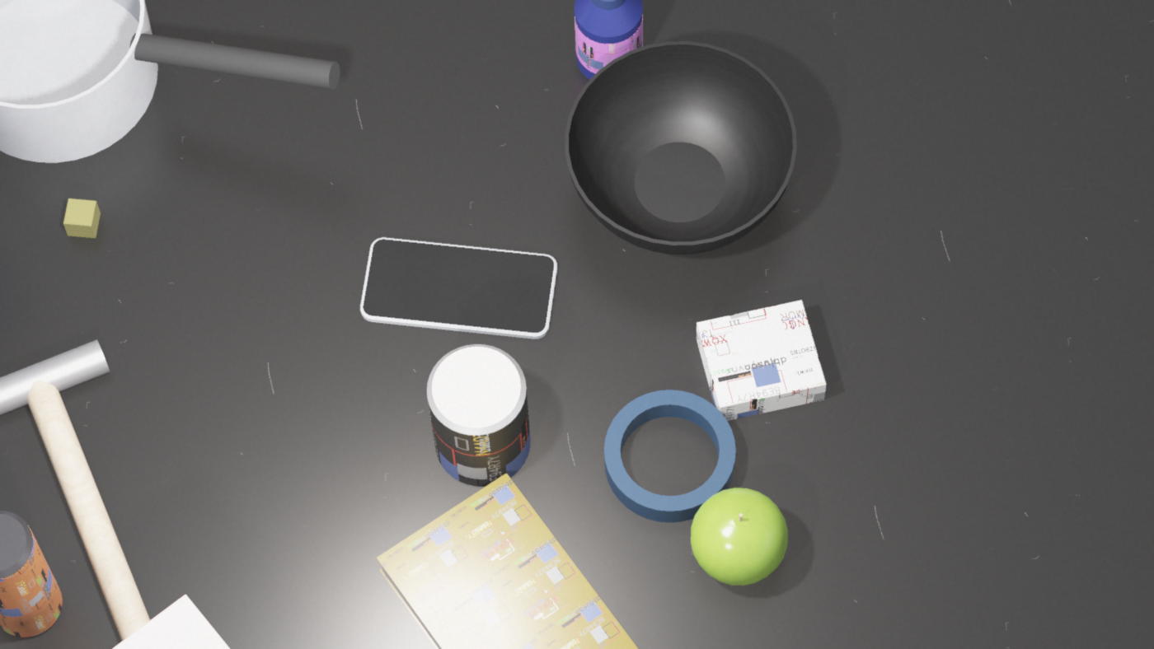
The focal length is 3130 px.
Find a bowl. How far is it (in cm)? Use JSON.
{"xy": [680, 147], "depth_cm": 253.0}
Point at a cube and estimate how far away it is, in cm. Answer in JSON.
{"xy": [82, 218], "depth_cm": 249.2}
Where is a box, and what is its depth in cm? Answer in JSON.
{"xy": [761, 361], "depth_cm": 241.9}
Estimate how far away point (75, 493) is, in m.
2.389
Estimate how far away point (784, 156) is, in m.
2.478
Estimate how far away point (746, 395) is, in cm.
240.7
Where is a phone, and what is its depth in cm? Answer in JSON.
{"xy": [459, 288], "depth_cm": 247.5}
